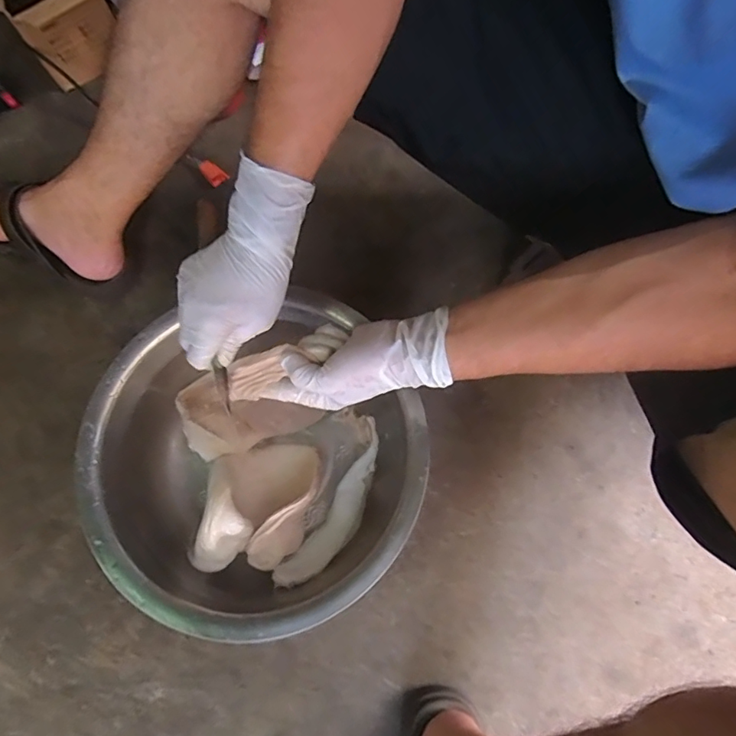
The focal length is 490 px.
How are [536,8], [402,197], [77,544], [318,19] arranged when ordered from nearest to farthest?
1. [318,19]
2. [536,8]
3. [77,544]
4. [402,197]

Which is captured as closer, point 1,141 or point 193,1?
point 193,1

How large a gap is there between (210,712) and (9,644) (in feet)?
0.75

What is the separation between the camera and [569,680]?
498mm

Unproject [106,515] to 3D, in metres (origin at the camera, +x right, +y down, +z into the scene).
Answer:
(-0.247, 0.139, 0.458)

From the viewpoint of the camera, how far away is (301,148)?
0.36 metres

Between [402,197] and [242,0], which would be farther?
[402,197]

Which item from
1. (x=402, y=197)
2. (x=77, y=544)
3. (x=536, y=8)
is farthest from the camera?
(x=402, y=197)

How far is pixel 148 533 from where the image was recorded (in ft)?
1.58

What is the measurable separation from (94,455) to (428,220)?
1.615 feet

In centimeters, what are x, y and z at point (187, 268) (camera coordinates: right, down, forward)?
(-15.2, -8.4, 41.0)

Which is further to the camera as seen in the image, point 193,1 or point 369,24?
point 193,1

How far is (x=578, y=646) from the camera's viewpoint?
1.664ft

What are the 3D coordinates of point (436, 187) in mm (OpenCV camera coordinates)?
(96, -254, 681)

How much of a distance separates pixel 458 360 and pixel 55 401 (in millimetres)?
513

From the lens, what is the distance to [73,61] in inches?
28.92

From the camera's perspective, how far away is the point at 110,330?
2.075 ft

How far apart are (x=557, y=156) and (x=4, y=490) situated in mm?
698

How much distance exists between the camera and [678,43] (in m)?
0.26

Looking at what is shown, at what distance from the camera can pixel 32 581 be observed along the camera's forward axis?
0.54 m

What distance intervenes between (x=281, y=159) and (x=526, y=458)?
0.41 m

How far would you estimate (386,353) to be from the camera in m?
0.39

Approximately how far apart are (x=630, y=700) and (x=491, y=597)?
0.17 metres
